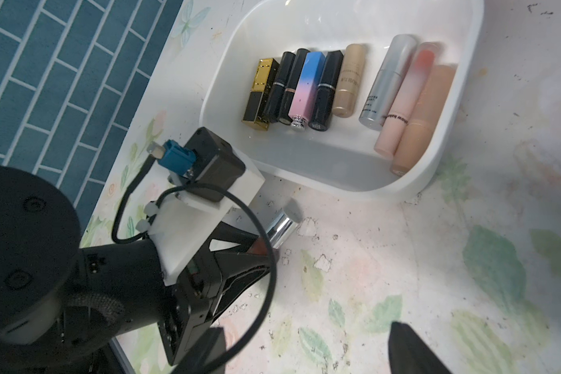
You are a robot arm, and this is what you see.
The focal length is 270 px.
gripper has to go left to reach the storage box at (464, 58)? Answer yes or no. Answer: No
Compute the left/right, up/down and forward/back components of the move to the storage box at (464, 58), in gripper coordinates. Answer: Right 9.8 centimeters, then up 7.7 centimeters, then forward 11.4 centimeters
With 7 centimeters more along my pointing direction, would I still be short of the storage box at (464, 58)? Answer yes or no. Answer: Yes
